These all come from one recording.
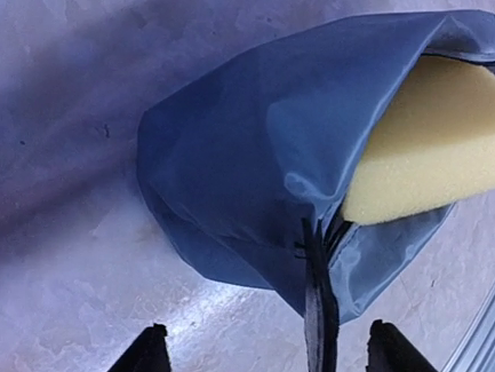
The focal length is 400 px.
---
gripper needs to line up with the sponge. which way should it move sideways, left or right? right
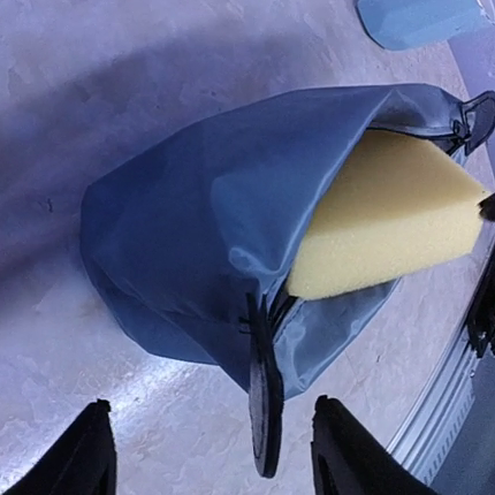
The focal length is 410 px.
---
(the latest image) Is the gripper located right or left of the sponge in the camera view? left
